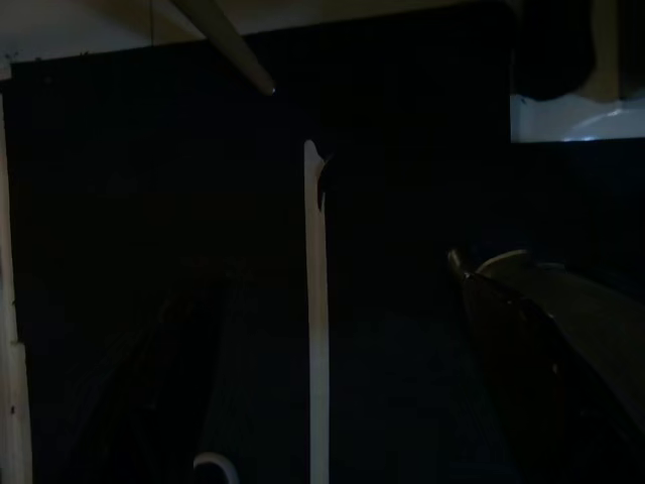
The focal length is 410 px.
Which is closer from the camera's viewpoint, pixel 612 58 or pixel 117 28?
pixel 612 58

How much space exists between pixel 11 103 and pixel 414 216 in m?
0.792

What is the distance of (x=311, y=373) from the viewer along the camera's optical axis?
2.165 feet

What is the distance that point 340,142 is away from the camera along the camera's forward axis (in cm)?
63.4

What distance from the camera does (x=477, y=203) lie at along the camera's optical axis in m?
0.592

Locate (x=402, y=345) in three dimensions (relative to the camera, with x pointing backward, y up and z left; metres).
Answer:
(-0.625, -0.161, -0.117)

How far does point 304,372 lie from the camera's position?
0.662m

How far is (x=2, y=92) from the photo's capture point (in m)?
0.791

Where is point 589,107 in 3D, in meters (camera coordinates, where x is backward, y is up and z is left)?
(-0.553, 0.180, -0.357)

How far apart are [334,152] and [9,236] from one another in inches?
26.28

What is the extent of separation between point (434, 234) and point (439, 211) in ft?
0.114

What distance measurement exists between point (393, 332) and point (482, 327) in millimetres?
547

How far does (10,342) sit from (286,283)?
589 millimetres

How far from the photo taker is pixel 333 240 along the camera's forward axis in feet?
2.108

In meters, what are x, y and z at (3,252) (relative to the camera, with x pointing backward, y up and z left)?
(-0.805, -0.026, 0.637)

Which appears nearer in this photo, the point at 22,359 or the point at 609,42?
the point at 609,42

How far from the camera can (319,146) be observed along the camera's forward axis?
641 millimetres

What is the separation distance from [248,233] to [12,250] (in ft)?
1.656

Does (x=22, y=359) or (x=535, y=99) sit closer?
(x=535, y=99)

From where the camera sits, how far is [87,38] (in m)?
0.744

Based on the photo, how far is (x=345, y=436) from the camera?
65.4 cm
